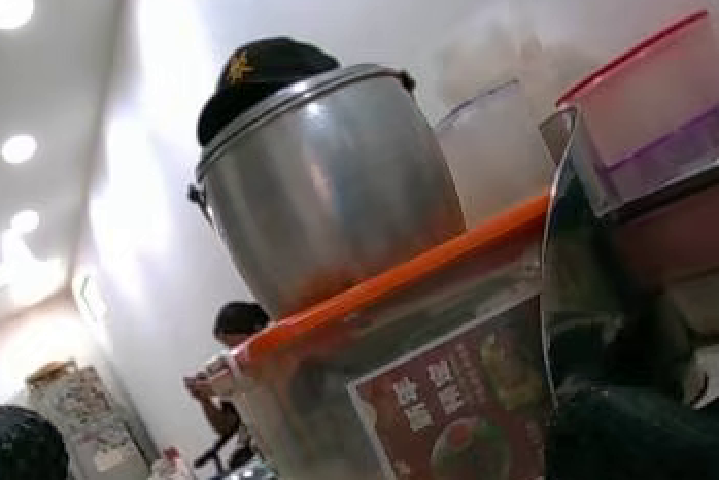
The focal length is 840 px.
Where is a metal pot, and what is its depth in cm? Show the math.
Location: (328, 176)
Endpoints: (223, 236), (431, 132)
Apparent span = √((431 − 223)² + (236 − 132)²) = 233 px
Actual span ≈ 29.7 cm
Distance from the camera = focal length × actual span / apparent span = 840 × 29.7 / 233 = 107.1 cm
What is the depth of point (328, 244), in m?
1.010
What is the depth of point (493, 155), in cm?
112.8
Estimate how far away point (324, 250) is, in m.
1.013
